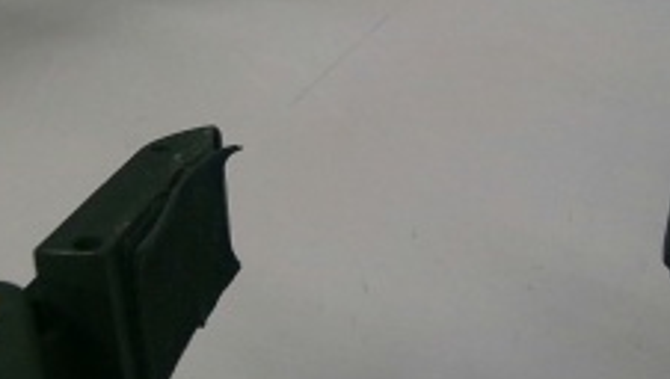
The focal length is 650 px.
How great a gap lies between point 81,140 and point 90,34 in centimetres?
9.0

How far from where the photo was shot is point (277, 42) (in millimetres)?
285

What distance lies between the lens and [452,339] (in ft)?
0.534

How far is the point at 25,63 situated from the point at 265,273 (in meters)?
0.189

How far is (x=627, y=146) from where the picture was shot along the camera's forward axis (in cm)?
20.0

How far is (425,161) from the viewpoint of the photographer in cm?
21.2

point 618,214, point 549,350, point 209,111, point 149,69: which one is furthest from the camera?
point 149,69

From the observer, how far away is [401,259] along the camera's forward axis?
0.603 feet

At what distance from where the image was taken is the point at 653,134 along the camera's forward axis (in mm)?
201

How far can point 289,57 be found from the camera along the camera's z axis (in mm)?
275

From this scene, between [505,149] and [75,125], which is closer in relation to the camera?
[505,149]

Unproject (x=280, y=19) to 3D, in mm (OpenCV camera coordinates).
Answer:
(-25, -80, 302)

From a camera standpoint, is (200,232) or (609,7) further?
(609,7)

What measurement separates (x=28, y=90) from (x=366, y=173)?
0.542 ft

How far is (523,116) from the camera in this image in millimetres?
219

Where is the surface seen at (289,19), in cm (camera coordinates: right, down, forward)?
(-2.1, -8.0, 30.1)

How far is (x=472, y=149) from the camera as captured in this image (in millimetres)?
212

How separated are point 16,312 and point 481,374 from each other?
4.47 inches

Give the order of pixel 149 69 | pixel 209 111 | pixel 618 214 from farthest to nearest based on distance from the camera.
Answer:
pixel 149 69 → pixel 209 111 → pixel 618 214

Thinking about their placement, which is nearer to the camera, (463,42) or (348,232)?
(348,232)

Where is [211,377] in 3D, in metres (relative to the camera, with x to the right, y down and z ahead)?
(-0.030, 0.047, 0.167)

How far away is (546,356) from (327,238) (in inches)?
2.82
